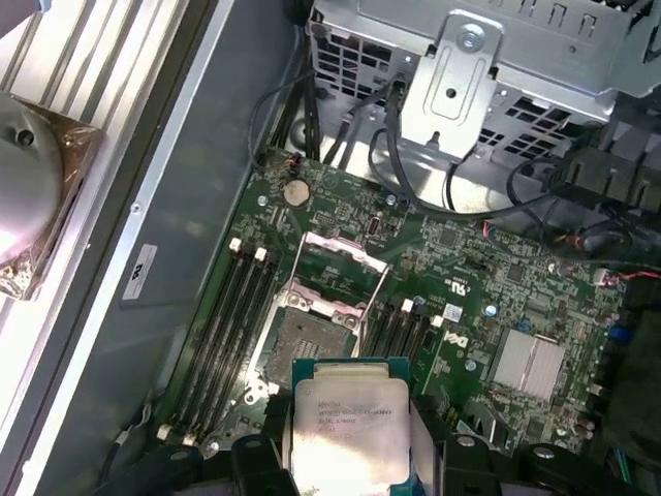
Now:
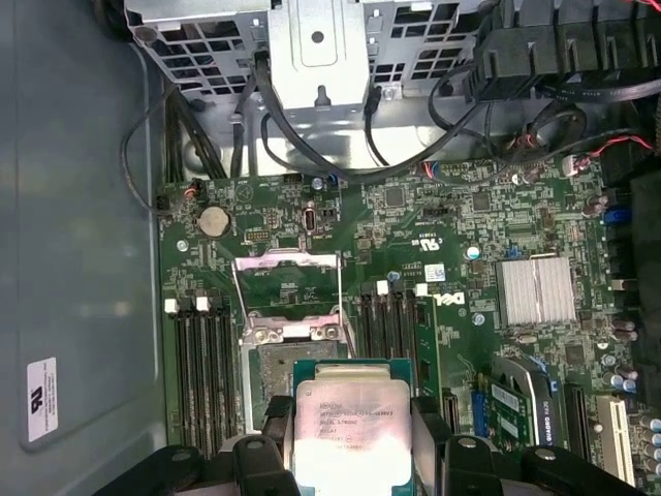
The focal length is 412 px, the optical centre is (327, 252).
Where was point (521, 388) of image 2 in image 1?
[483, 430]
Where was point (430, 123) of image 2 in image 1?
[502, 191]
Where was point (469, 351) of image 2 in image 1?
[451, 387]
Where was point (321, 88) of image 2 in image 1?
[436, 134]
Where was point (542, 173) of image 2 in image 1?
[575, 272]
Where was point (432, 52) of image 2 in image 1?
[531, 137]
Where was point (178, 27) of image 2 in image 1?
[346, 36]
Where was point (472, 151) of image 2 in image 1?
[526, 229]
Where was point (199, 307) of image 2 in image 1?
[256, 255]
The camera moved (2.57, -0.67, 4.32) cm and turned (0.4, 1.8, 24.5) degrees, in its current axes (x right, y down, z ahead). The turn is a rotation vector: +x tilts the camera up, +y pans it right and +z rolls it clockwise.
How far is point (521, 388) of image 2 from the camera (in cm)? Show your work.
Same point in image 1: (483, 430)
Lens distortion: small
Without the rotation = (483, 430) rotated by (-0.4, -1.8, -24.5) degrees = (528, 354)
Shift in y = 354 - 388 = -34 px
Pixels from centre = 354 - 252 = 102 px
Depth = (focal length · move down - pixels from centre · move ahead) / shift = (412 · (-0.67) - 102 · 4.32) / (-34) = (-276.04 - 440.64) / (-34) = -716.68 / (-34) = 21.1 cm
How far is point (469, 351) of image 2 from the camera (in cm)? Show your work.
Same point in image 1: (451, 387)
Lens distortion: small
Without the rotation = (451, 387) rotated by (-0.4, -1.8, -24.5) degrees = (482, 328)
Shift in y = 328 - 351 = -23 px
Pixels from centre = 328 - 252 = 76 px
Depth = (focal length · move down - pixels from centre · move ahead) / shift = (412 · (-0.67) - 76 · 4.32) / (-23) = (-276.04 - 328.32) / (-23) = -604.36 / (-23) = 26.3 cm
